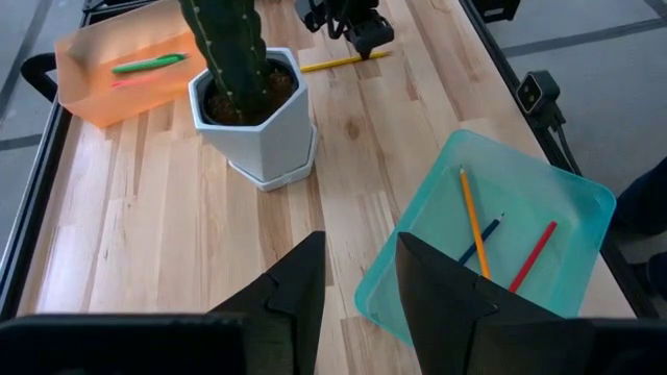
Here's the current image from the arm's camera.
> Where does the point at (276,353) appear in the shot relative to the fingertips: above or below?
The point at (276,353) appears below the fingertips in the shot.
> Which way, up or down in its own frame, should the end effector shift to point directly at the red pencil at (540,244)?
To aim directly at the red pencil at (540,244), the end effector must shift, in its own frame, down.
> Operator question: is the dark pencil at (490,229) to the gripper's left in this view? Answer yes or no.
no
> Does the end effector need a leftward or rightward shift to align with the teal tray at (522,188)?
Going by the photo, right.
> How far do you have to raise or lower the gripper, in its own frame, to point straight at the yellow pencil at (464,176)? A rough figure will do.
It's 8 cm down in the gripper's frame.
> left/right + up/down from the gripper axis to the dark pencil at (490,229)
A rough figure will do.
It's 18 cm to the right and 13 cm down in the gripper's frame.
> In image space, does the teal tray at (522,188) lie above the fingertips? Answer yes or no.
Yes.
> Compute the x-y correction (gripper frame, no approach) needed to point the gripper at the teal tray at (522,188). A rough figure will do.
In the end effector's frame, pointing the fingers straight at the teal tray at (522,188) calls for a shift of 23 cm to the right and 9 cm down.
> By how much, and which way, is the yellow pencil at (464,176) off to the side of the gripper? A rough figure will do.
16 cm to the right, approximately.
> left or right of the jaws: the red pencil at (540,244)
Right, as far as I can tell.
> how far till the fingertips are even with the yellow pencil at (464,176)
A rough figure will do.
About 34 cm, forward only.
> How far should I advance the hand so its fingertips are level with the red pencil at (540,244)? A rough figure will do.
26 cm ahead.
